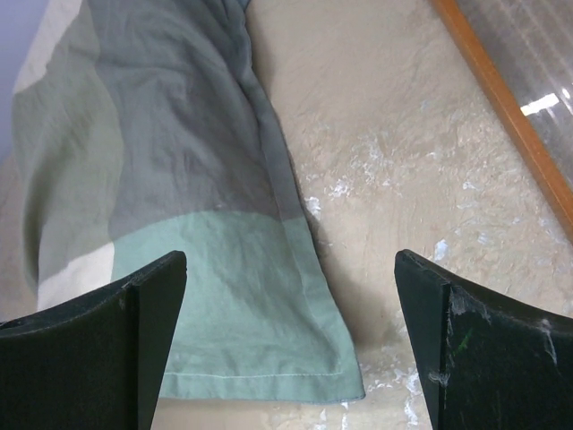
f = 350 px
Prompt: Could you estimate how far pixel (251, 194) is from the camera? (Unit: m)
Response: About 0.310 m

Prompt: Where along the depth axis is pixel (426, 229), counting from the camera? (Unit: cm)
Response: About 27.5 cm

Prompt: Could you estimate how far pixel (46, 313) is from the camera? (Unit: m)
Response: About 0.084 m

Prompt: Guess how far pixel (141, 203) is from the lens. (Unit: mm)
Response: About 323 mm

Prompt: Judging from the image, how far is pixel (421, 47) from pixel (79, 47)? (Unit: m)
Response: About 0.378 m

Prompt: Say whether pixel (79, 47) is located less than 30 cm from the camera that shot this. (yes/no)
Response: No

